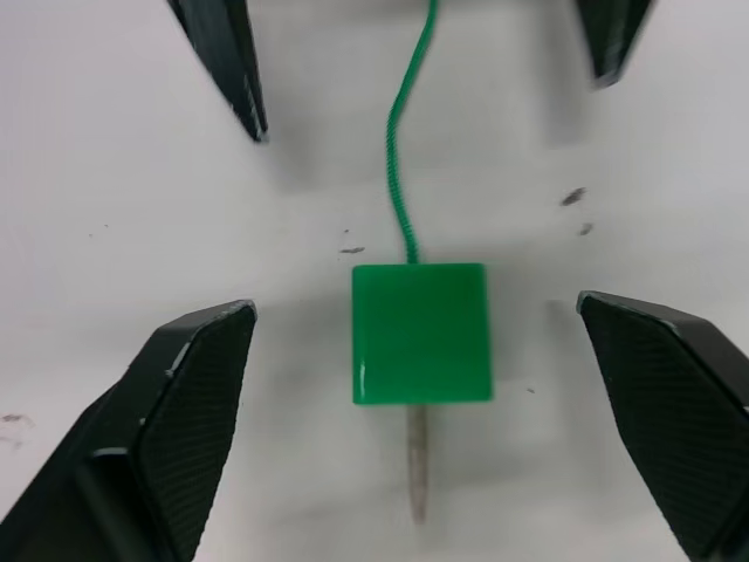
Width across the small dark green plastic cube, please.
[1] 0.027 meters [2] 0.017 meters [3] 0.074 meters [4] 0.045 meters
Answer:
1
